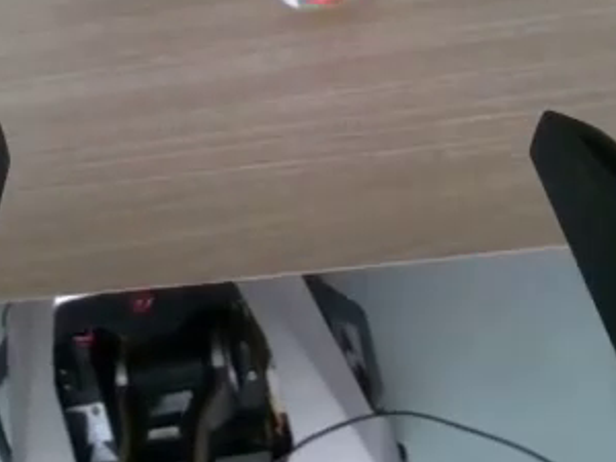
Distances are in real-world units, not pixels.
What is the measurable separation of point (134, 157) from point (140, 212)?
0.107ft

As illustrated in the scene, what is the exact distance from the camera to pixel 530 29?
36.6 centimetres

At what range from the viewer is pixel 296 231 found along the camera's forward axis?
0.384m

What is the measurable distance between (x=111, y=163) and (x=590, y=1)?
27.4 cm

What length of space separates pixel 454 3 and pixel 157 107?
0.566ft

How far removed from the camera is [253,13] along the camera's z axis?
36.3 cm

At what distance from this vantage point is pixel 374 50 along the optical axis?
367 mm

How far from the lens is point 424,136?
375 millimetres

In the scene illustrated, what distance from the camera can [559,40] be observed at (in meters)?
0.366

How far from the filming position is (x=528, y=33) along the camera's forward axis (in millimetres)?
366

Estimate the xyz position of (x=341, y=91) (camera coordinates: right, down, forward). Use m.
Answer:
(0.018, -0.078, 0.371)

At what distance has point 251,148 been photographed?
376 millimetres

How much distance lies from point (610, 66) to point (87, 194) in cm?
29.5

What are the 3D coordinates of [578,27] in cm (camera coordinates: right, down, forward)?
(14.0, -10.8, 36.5)

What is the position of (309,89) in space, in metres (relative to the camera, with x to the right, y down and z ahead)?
(0.000, -0.079, 0.370)

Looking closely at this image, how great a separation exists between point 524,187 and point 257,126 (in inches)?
5.84

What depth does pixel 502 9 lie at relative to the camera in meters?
0.364

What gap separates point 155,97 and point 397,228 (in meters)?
0.155
